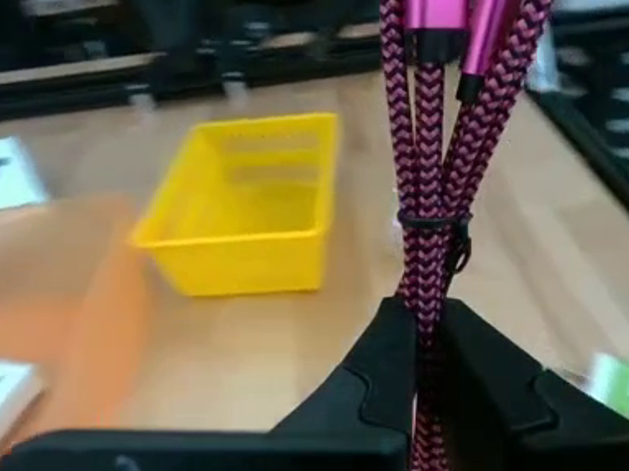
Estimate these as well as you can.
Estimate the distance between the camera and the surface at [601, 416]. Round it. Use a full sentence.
The surface at [601, 416] has a depth from the camera of 2 inches.
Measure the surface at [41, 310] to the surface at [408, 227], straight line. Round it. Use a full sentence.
Between the surface at [41, 310] and the surface at [408, 227], the distance is 13 inches.
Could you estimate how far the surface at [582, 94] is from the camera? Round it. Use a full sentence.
In camera coordinates, the surface at [582, 94] has a depth of 25 inches.
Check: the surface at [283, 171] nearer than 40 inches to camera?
yes
